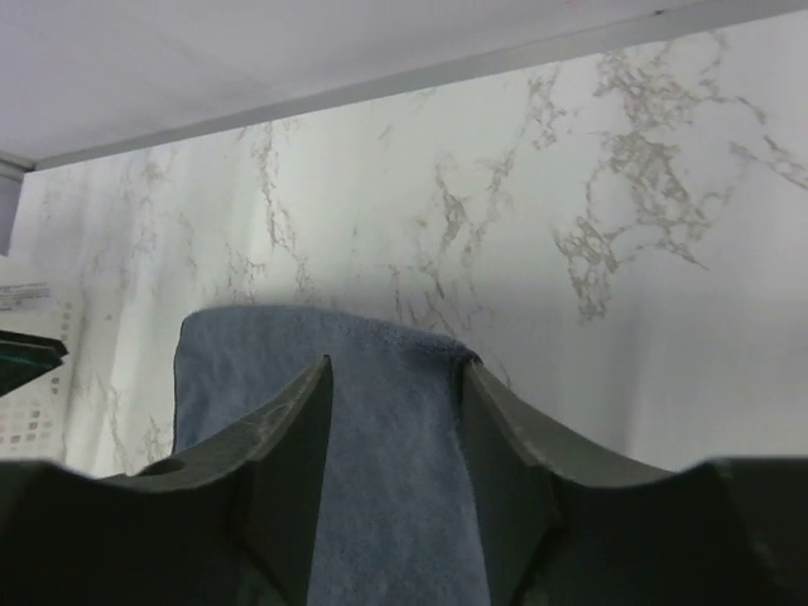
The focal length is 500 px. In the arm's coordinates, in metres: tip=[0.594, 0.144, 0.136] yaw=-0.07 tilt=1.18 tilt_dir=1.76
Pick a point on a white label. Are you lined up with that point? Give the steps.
White label: at (18, 297)
Where the gripper would land if it went straight down: (519, 392)
Offset right in the picture ≈ -0.387 m
Offset up in the picture ≈ 0.085 m
Picture right, in the arm's axes = (cos(yaw), sin(yaw)) = (cos(-0.07), sin(-0.07)) = (0.998, -0.070)
Picture up, in the arm's axes = (-sin(yaw), cos(yaw)) = (0.070, 0.998)
Move = offset right * picture right + offset up * picture up = -0.387 * (0.998, -0.070) + 0.085 * (0.070, 0.998) = (-0.380, 0.112) m
Goal = tip + move = (0.594, 0.144) + (-0.380, 0.112) = (0.214, 0.256) m
Length of the move = sqrt((-0.380)^2 + 0.112^2) = 0.396 m
Lined up (within 0.02 m)? 0.396 >= 0.02, so no
